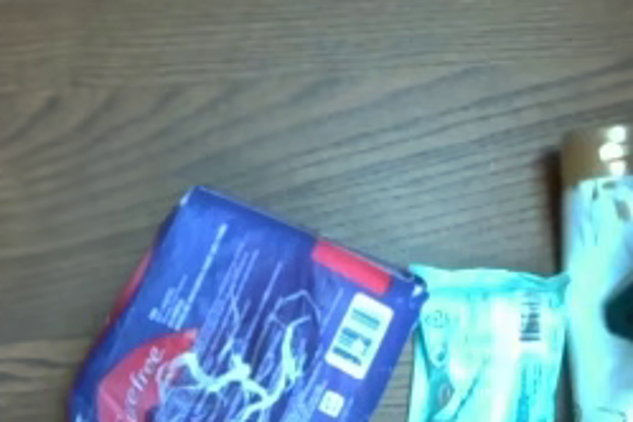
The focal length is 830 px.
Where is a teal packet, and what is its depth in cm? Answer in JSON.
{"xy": [491, 331], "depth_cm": 40.1}
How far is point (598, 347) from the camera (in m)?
0.399
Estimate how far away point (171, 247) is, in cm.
35.8
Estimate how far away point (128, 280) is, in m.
0.403
